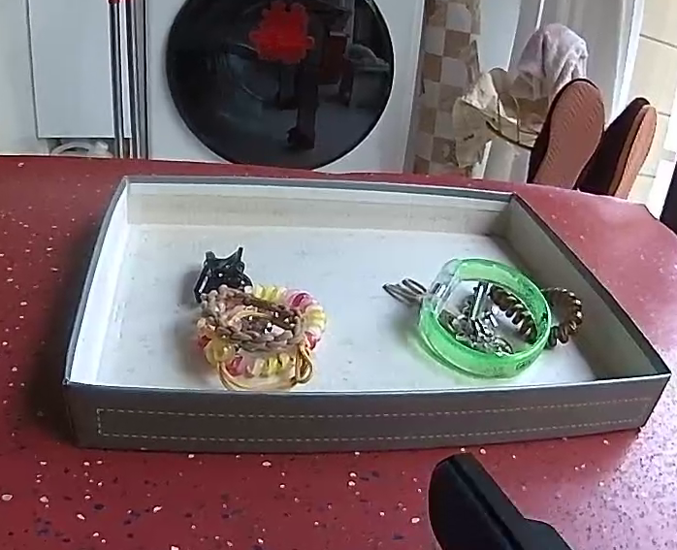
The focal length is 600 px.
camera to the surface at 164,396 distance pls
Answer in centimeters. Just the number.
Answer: 21.4
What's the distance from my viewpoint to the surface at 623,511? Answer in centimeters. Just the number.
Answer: 24.0
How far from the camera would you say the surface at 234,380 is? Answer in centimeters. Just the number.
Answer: 26.1
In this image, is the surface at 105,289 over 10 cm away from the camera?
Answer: Yes.
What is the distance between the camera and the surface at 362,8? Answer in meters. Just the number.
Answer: 1.196
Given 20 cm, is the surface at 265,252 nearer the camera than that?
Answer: No.
